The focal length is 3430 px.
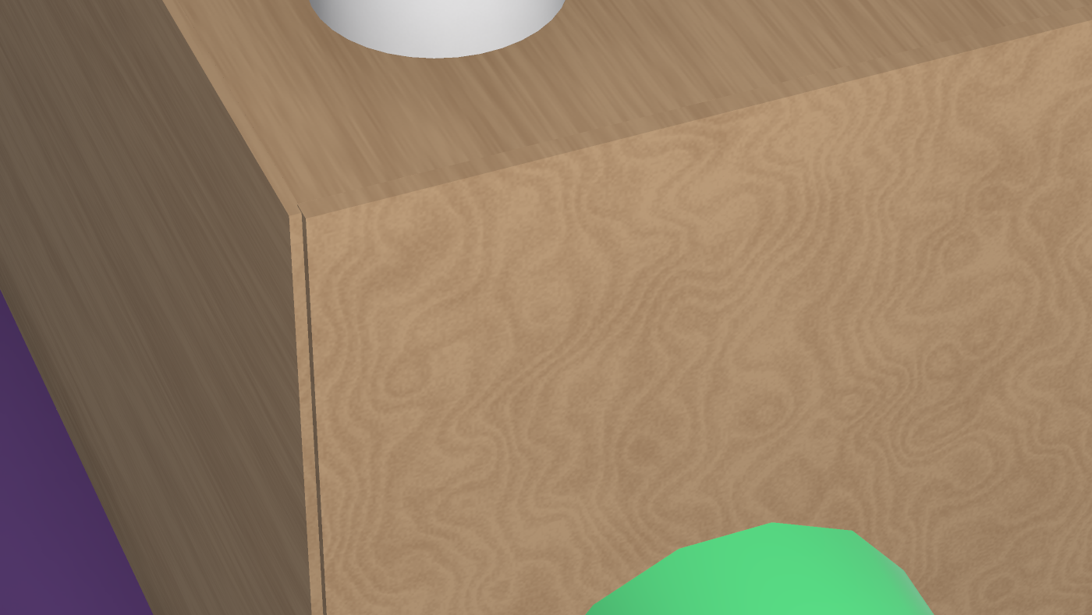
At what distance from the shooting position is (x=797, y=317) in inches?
39.45

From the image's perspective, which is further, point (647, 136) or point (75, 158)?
point (75, 158)

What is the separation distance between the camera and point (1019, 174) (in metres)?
1.003

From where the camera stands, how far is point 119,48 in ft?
3.462

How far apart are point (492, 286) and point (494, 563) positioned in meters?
0.106

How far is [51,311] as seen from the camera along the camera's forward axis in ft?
4.224

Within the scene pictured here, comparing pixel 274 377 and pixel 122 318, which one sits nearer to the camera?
pixel 274 377

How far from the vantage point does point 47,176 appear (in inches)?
48.23

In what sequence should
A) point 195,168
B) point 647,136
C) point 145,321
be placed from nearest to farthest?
1. point 647,136
2. point 195,168
3. point 145,321

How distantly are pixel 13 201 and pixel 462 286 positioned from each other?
40.8 centimetres

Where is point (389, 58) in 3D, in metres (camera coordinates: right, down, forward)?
(-0.044, -0.070, 0.962)

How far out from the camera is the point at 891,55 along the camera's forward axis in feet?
3.160

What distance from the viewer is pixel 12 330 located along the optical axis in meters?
1.370

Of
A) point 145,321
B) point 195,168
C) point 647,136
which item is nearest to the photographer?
point 647,136

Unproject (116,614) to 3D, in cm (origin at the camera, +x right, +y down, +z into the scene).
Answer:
(-15.6, 11.1, 124.7)

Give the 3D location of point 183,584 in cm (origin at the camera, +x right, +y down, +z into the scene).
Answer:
(-12.4, 9.5, 117.7)

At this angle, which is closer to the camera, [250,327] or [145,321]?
[250,327]

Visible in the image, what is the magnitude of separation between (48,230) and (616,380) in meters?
0.335

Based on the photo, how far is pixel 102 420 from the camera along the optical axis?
4.084 ft

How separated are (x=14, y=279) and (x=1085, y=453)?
0.463m

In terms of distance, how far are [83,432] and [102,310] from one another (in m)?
0.110

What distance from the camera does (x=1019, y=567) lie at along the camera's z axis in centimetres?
111.4

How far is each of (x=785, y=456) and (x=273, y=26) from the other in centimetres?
20.5
